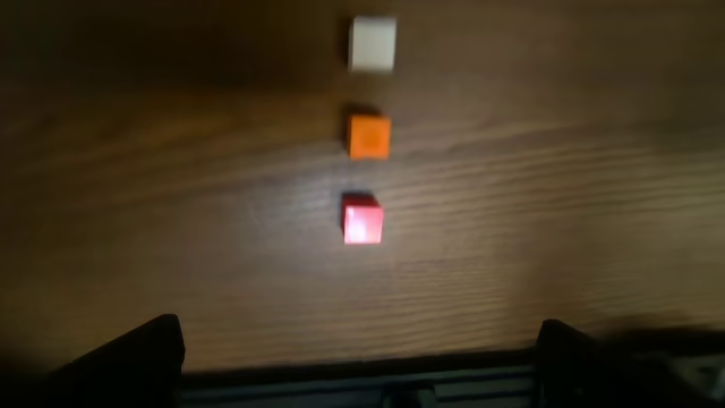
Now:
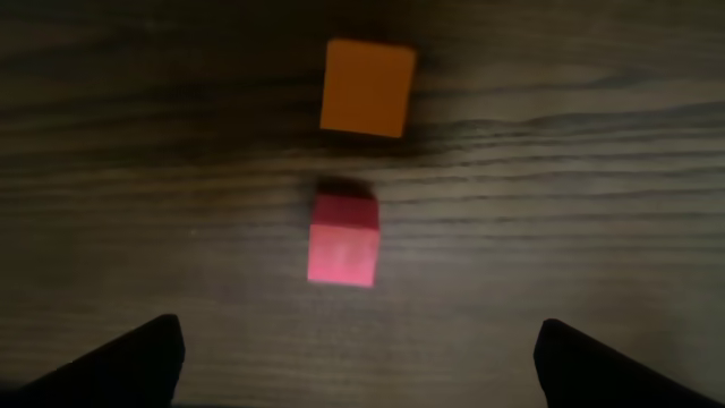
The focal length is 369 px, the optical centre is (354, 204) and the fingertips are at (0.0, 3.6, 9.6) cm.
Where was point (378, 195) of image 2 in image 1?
[377, 196]
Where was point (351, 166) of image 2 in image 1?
[361, 180]
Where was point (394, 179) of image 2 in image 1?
[384, 186]
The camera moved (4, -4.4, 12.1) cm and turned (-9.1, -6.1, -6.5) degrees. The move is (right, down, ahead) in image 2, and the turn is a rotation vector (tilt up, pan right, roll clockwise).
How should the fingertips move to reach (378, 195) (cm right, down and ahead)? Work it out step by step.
In image 1: (377, 196)
Lens distortion: small
Corrected for the turn = (377, 196) rotated by (9.1, 6.1, 6.5) degrees = (422, 141)
Disparity in y = 141 - 195 = -54 px
Pixels from centre = 141 - 204 = -63 px
Depth = (focal length * move down - pixels from centre * move ahead) / disparity = (369 * (-4.4) - (-63) * 12.1) / (-54) = (-1623.6 - (-762.3)) / (-54) = -861.3 / (-54) = 15.9 cm
Right of the camera = (x - centre x) * depth / focal length = (378 - 354) * 15.9 / 369 = 1.0 cm
Down from the camera = (y - centre y) * depth / focal length = (195 - 204) * 15.9 / 369 = -0.4 cm
From the fingertips = (right, down, depth) - fingertips = (1.0, -0.4, 15.9) - (0.0, 3.6, 9.6) = (1.0, -4.0, 6.3) cm
Is that point where the fingertips would close? no
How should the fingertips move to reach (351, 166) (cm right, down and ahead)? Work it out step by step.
In image 1: (361, 180)
Lens distortion: small
Corrected for the turn = (361, 180) rotated by (9.1, 6.1, 6.5) degrees = (407, 123)
Disparity in x = 407 - 351 = 56 px
Pixels from centre = 407 - 354 = 53 px
Depth = (focal length * move right - pixels from centre * move ahead) / disparity = (369 * 4 - 53 * 12.1) / 56 = (1476 - 641.3) / 56 = 834.7 / 56 = 14.9 cm
Right of the camera = (x - centre x) * depth / focal length = (351 - 354) * 14.9 / 369 = -0.1 cm
Down from the camera = (y - centre y) * depth / focal length = (166 - 204) * 14.9 / 369 = -1.5 cm
From the fingertips = (right, down, depth) - fingertips = (-0.1, -1.5, 14.9) - (0.0, 3.6, 9.6) = (-0.1, -5.1, 5.3) cm
Is that point where the fingertips would close? no
